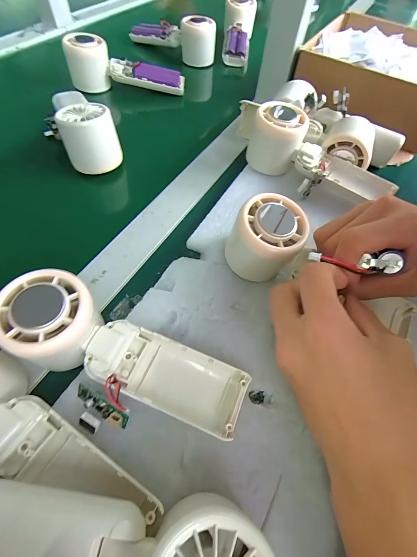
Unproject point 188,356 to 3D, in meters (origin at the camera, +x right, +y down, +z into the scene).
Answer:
(-0.014, 0.055, 0.192)

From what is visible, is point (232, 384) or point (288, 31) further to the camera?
point (288, 31)

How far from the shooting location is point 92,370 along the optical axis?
0.573 ft

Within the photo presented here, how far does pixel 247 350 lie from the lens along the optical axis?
0.210 meters

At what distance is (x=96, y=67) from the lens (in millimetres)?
385

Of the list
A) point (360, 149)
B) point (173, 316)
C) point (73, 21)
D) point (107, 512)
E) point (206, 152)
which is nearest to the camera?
point (107, 512)

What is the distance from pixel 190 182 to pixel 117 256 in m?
0.125

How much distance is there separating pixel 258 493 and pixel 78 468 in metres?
0.106

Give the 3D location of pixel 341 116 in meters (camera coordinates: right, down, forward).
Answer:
(0.158, -0.193, 0.328)

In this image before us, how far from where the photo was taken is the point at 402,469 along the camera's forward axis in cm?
12.3

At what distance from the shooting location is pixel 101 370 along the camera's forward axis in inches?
6.85

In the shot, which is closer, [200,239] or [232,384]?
[232,384]

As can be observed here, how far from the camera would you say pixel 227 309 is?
0.227 meters

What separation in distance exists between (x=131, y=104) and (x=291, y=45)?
0.567 m

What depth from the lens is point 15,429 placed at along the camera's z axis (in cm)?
15.0

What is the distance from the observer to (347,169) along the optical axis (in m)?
0.303

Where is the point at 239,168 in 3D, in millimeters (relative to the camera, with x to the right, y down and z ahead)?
(37, -130, 326)

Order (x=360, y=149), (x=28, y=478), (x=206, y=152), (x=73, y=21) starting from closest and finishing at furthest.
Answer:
(x=28, y=478) → (x=360, y=149) → (x=206, y=152) → (x=73, y=21)

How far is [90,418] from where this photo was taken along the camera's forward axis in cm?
16.8

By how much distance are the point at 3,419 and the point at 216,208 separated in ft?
0.767

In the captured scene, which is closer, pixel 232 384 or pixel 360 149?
pixel 232 384

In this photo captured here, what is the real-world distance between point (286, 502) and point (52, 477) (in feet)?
0.445

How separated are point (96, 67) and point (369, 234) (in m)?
0.426
